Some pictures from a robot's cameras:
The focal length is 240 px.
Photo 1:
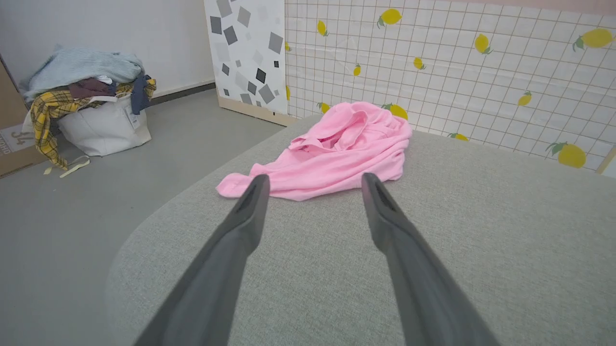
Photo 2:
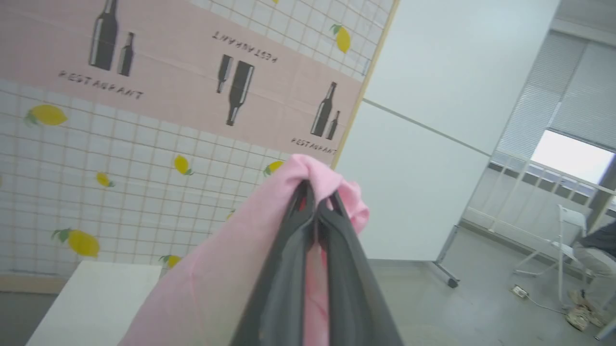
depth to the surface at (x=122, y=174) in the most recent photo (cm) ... 63.2
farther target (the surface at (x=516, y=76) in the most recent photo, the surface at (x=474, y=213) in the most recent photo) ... surface at (x=474, y=213) in the most recent photo
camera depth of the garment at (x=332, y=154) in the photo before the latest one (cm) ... 31.7
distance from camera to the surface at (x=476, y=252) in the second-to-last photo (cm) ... 22.8
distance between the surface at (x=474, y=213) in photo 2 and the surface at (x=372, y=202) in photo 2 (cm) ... 210.9
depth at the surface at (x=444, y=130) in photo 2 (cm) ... 106.6
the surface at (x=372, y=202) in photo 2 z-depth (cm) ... 119.3
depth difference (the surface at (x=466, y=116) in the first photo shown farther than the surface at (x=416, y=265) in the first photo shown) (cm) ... 77.5
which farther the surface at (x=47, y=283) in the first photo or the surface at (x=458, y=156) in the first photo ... surface at (x=47, y=283) in the first photo
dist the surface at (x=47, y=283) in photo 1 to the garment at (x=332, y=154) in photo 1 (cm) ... 81.5
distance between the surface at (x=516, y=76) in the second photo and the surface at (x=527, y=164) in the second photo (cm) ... 195.1
